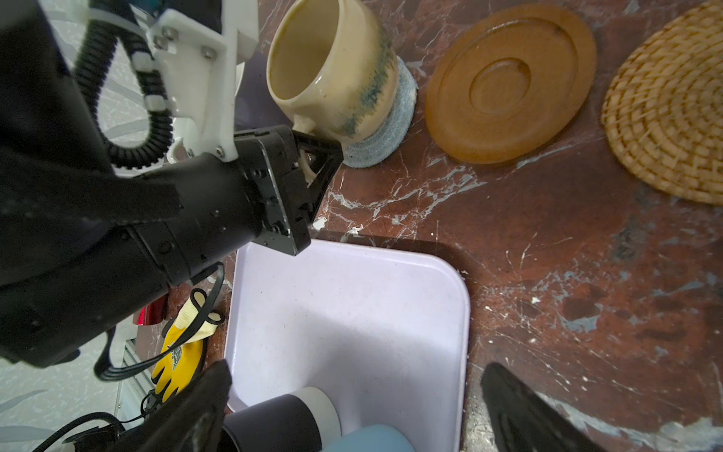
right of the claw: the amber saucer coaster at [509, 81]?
yes
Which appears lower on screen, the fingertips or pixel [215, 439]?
pixel [215, 439]
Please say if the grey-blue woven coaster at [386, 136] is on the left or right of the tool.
right
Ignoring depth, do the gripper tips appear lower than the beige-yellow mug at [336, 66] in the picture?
yes
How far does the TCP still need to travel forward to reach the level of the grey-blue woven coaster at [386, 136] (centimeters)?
about 19.3 cm
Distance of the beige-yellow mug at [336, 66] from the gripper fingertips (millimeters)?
about 168 mm
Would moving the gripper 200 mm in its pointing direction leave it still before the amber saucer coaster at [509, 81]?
no
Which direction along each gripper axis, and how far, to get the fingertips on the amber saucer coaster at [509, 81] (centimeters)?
right: 11.9 cm, then up: 9.3 cm, then forward: 15.0 cm
